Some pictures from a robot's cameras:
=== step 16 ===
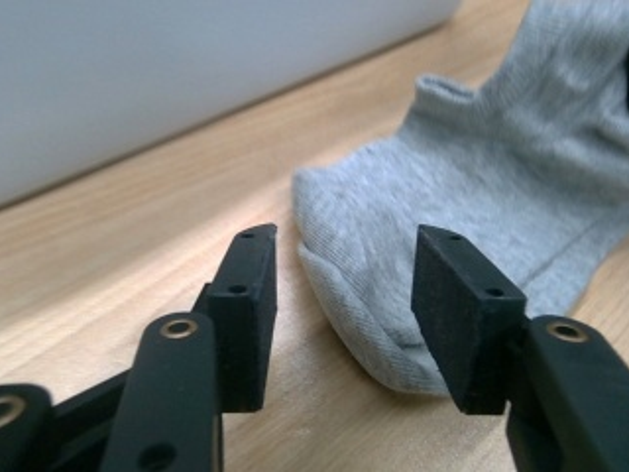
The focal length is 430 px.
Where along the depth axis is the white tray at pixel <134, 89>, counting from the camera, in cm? 13.9 centimeters
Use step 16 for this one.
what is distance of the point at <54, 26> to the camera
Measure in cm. 11.0 centimeters
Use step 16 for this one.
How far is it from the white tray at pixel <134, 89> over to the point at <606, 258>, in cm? 17.5 centimeters
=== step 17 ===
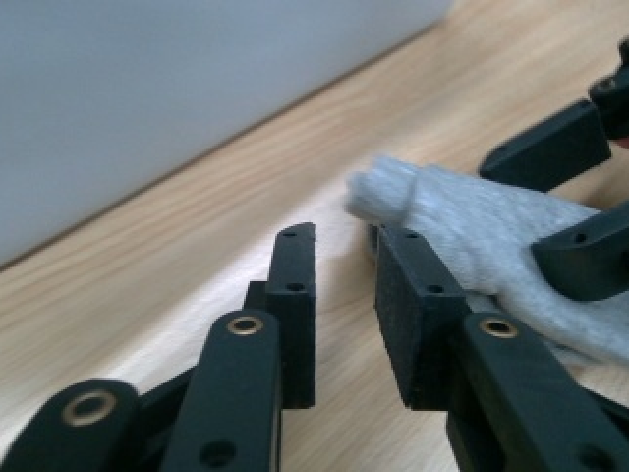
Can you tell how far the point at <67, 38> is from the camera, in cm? 9.2 centimeters
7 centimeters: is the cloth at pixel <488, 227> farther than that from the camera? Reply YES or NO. YES
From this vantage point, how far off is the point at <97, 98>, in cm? 10.8 centimeters
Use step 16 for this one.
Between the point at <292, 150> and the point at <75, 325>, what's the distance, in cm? 9.9 centimeters
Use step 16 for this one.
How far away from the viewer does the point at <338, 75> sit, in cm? 20.9 centimeters
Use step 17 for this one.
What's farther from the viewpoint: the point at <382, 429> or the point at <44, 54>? the point at <382, 429>
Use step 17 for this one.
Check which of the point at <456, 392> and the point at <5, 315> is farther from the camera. the point at <5, 315>
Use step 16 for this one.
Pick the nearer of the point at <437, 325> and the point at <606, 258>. the point at <437, 325>
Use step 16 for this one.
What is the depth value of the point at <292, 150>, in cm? 17.2 centimeters
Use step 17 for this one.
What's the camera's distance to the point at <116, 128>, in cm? 11.9 centimeters
